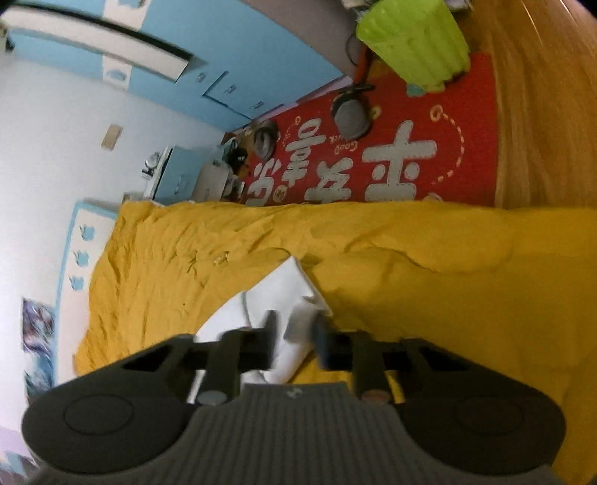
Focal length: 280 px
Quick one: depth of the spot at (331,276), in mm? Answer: 209 millimeters.
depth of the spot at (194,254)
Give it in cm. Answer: Close to 45 centimeters.
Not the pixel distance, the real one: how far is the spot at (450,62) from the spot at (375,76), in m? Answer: That's roughly 0.45 meters.
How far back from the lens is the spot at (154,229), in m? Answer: Roughly 0.79 meters from the viewpoint.
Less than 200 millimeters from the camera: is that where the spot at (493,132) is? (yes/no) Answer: No.
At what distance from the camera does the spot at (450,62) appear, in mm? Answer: Roughly 630 millimeters.
